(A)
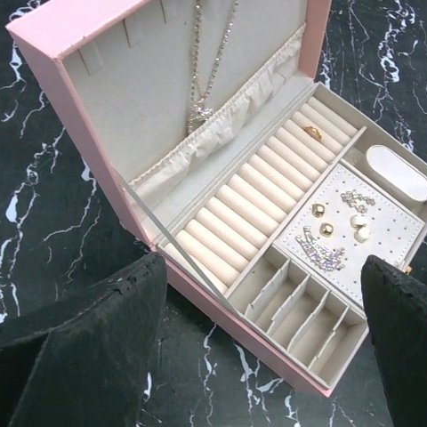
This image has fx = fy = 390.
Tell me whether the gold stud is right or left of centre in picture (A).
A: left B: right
B

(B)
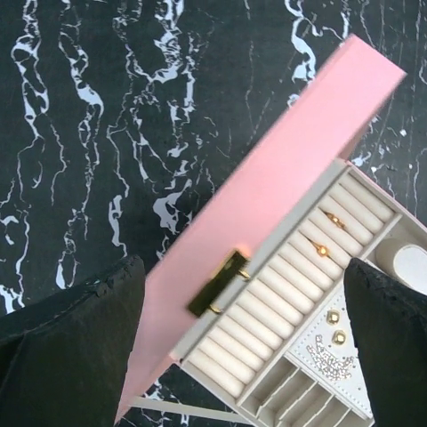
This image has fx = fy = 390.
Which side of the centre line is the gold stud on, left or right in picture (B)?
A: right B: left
A

